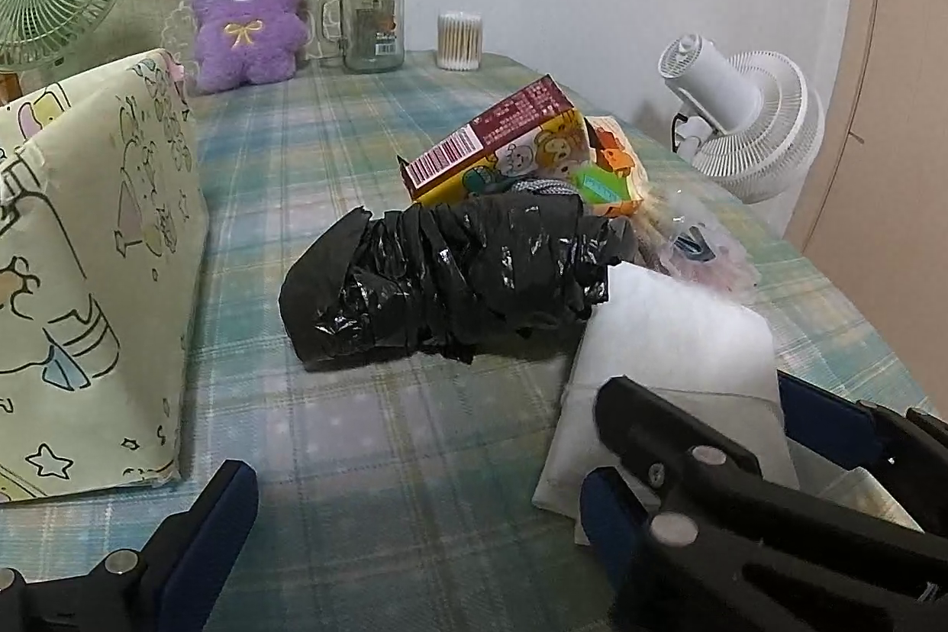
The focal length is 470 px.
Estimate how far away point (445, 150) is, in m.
0.17
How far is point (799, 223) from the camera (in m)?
0.89
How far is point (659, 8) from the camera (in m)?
0.57
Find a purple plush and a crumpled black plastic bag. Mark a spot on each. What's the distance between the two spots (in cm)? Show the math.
Purple plush: at (251, 11), depth ≈ 41.2 cm
Crumpled black plastic bag: at (449, 280), depth ≈ 13.8 cm
Difference in the image plane ≈ 40.3 cm
Depth difference = 41.2 − 13.8 = 27.4 cm
Distance = √(difference in the image plane² + depth difference²) = √(40.3² + 27.4²) = 48.7 cm
